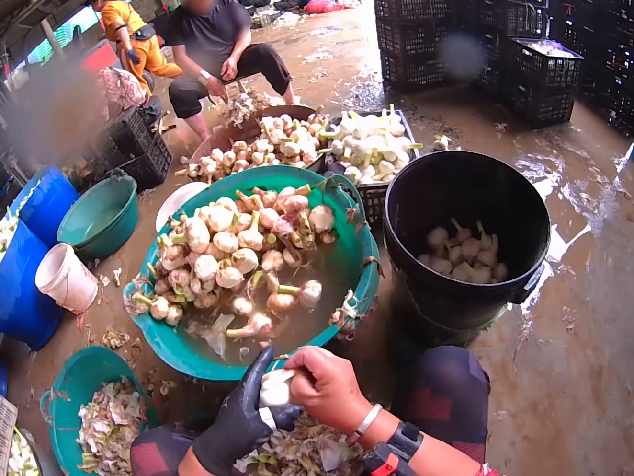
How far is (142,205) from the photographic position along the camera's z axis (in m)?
1.450

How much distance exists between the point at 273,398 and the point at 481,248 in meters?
0.631

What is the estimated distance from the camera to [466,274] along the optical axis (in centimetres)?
67.4

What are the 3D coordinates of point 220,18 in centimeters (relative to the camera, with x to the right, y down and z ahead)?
(-51.5, -121.4, 122.7)

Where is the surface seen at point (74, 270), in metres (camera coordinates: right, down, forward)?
(-1.066, 0.139, 0.964)

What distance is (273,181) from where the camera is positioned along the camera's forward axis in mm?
729

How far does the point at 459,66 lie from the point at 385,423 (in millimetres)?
1889

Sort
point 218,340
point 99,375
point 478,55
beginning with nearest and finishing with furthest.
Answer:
point 218,340, point 99,375, point 478,55

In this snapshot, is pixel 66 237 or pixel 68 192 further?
pixel 68 192

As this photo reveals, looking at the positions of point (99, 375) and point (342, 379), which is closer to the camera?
point (342, 379)

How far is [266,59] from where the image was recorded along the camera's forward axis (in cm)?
132.8

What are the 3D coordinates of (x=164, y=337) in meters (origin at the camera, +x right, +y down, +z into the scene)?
(-0.322, 0.210, 0.537)

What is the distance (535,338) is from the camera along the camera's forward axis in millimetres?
664

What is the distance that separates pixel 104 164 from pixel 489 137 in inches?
84.17

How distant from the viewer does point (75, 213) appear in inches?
50.32

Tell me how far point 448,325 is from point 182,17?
1.867 metres

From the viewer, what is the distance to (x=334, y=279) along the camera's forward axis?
2.055ft

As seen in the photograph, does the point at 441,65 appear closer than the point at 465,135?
No

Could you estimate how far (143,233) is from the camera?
4.292 feet

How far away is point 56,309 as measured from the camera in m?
0.950

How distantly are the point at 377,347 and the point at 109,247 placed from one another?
135.1cm

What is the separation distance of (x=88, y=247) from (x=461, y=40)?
7.753 feet

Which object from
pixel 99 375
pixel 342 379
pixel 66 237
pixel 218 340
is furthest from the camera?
pixel 66 237
